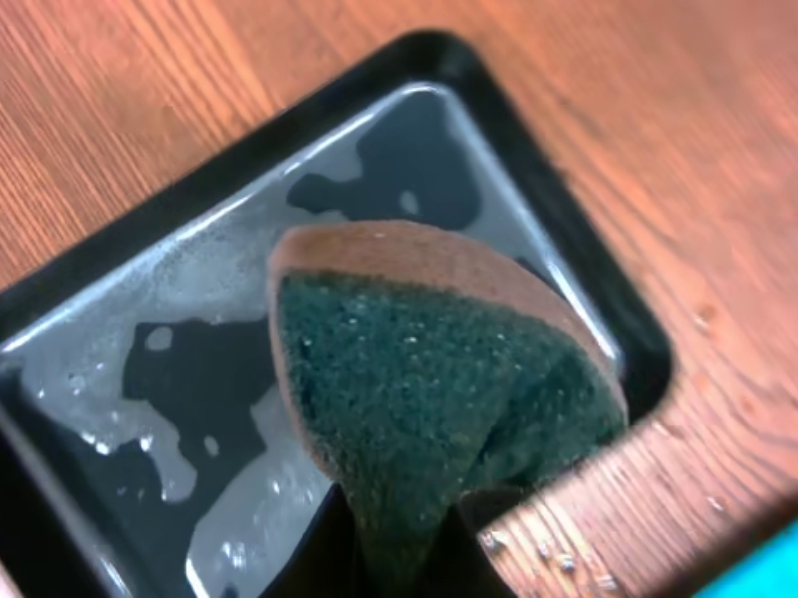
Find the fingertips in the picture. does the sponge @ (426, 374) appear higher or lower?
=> In the picture, the sponge @ (426, 374) appears higher than the fingertips.
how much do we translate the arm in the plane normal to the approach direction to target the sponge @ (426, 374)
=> 0.006 meters right and 0.030 meters up in the end effector's frame.
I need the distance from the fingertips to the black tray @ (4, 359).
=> I'd put it at 0.230 meters.
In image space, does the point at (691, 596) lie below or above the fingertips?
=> In the photo, the point at (691, 596) is below the fingertips.
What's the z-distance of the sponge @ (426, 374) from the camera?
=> The camera is 0.076 meters from the sponge @ (426, 374).
